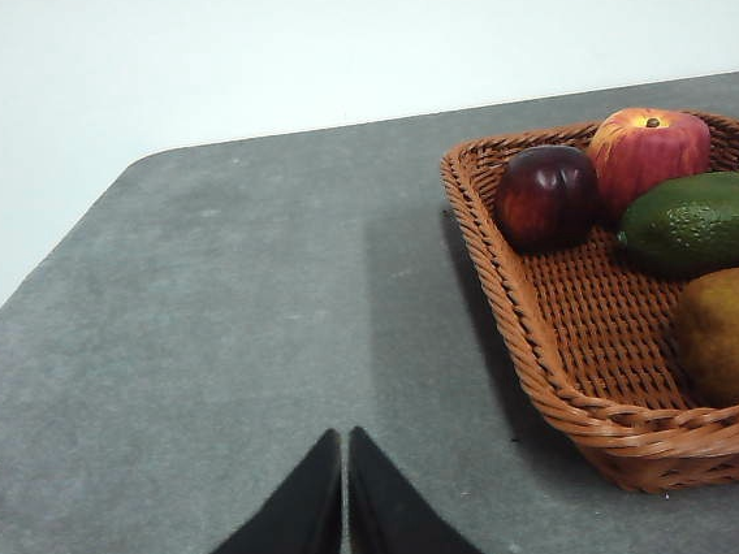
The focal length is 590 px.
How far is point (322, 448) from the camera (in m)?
0.111
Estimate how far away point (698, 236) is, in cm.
30.7
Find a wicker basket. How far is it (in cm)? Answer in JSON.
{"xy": [543, 343], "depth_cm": 22.8}
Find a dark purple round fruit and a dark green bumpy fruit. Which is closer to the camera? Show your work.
Dark purple round fruit: pixel (545, 197), depth ≈ 34.8 cm
Dark green bumpy fruit: pixel (690, 223), depth ≈ 30.8 cm
Compare the depths: 30.8 < 34.8
Closer: dark green bumpy fruit
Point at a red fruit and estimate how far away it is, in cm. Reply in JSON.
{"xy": [648, 150], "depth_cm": 34.5}
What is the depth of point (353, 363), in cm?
32.8
